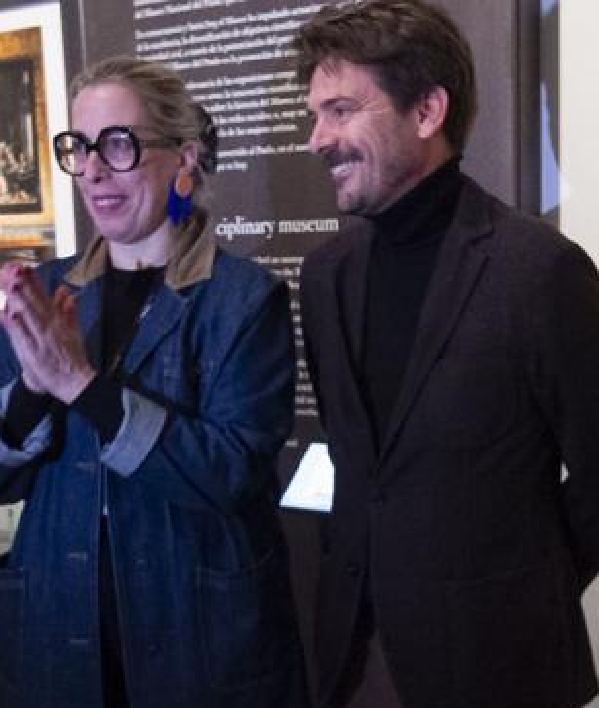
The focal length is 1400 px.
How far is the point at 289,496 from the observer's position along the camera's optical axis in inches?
108

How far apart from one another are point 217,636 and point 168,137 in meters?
0.71

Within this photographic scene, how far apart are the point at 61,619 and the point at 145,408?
13.8 inches

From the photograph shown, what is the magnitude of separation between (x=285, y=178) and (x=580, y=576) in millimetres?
1094

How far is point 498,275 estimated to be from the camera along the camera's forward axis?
1921 millimetres

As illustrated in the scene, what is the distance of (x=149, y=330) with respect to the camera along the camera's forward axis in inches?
78.9

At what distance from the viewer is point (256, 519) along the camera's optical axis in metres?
2.05

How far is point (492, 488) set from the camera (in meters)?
1.91

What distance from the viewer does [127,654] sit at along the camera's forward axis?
1966mm

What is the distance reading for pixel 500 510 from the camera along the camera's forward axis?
192cm

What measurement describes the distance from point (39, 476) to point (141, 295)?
0.31m

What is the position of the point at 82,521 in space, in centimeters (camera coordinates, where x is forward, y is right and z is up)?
(198, -31, -24)

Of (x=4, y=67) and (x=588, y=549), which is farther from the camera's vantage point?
(x=4, y=67)

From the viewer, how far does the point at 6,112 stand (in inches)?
133

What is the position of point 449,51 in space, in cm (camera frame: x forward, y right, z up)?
(197, 20, 40)

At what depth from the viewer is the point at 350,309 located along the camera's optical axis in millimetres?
2081

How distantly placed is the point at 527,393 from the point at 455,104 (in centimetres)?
41

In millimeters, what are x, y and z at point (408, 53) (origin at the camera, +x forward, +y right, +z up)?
(1933, 141, 391)

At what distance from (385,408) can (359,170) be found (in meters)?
0.33
